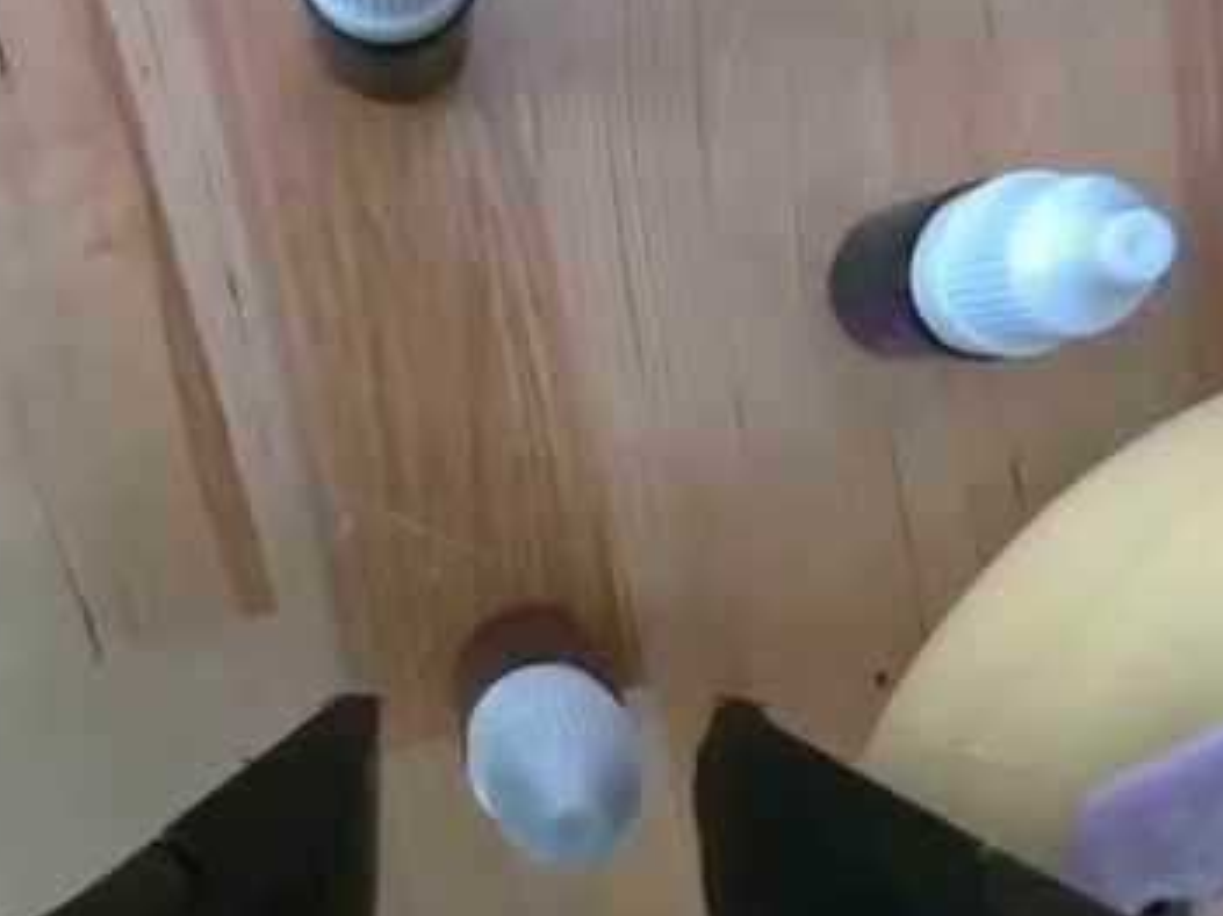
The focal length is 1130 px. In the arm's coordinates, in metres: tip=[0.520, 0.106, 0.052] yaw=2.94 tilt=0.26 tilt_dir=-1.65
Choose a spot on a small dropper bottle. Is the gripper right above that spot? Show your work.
Small dropper bottle: at (364, 1)
Where the gripper would land: (558, 759)
Gap right in the picture ≈ -0.018 m
Gap up in the picture ≈ 0.070 m
Picture right, in the arm's axes = (cos(yaw), sin(yaw)) = (cos(2.94), sin(2.94)) = (-0.980, 0.200)
Picture up, in the arm's axes = (-sin(yaw), cos(yaw)) = (-0.200, -0.980)
Move = gap right × picture right + gap up × picture up = -0.018 × (-0.980, 0.200) + 0.070 × (-0.200, -0.980) = (0.004, -0.072) m
New position = tip + move = (0.520, 0.106) + (0.004, -0.072) = (0.524, 0.034) m
Distance to move = √(0.004² + (-0.072)²) = 0.072 m
Lined up (within 0.02 m)? 0.072 ≥ 0.02, so no
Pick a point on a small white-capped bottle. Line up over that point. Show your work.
Small white-capped bottle: at (998, 269)
Where the gripper would land: (558, 759)
Gap right in the picture ≈ 0.040 m
Gap up in the picture ≈ 0.046 m
Picture right, in the arm's axes = (cos(yaw), sin(yaw)) = (cos(2.94), sin(2.94)) = (-0.980, 0.200)
Picture up, in the arm's axes = (-sin(yaw), cos(yaw)) = (-0.200, -0.980)
Move = gap right × picture right + gap up × picture up = 0.040 × (-0.980, 0.200) + 0.046 × (-0.200, -0.980) = (-0.048, -0.037) m
New position = tip + move = (0.520, 0.106) + (-0.048, -0.037) = (0.472, 0.069) m
Distance to move = √((-0.048)² + (-0.037)²) = 0.061 m
Already lined up (within 0.02 m)? 0.061 ≥ 0.02, so no
